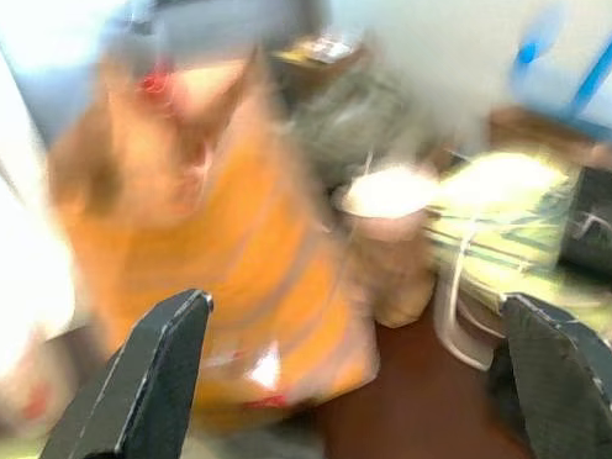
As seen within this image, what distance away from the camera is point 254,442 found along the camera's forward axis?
0.432 m

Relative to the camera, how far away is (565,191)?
530 mm

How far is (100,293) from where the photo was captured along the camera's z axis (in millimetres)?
314

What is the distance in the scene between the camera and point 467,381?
0.449 m

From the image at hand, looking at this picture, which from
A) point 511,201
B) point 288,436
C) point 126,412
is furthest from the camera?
point 511,201

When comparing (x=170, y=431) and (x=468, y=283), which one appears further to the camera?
(x=468, y=283)

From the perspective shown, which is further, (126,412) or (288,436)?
(288,436)

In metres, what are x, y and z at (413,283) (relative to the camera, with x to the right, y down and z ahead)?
(0.116, 0.057, 0.542)

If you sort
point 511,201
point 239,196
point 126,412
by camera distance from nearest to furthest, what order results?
point 126,412, point 239,196, point 511,201

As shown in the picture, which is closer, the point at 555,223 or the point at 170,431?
the point at 170,431

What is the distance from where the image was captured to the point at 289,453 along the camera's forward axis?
42.4 centimetres

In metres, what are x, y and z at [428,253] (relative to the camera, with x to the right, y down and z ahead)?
(0.136, 0.026, 0.557)

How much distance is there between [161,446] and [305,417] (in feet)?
1.333

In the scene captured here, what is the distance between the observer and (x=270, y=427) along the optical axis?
44.8cm

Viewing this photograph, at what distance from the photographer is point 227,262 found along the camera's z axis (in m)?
0.308

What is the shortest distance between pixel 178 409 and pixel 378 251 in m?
0.431

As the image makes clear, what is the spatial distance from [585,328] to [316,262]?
0.905 feet

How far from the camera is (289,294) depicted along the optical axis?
1.143 feet

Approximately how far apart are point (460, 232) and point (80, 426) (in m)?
0.553

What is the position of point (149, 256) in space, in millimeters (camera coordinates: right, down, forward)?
(-90, 15, 298)

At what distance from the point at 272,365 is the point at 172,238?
0.464 ft

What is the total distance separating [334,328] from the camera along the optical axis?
405 mm

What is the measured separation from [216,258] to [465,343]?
0.288 metres
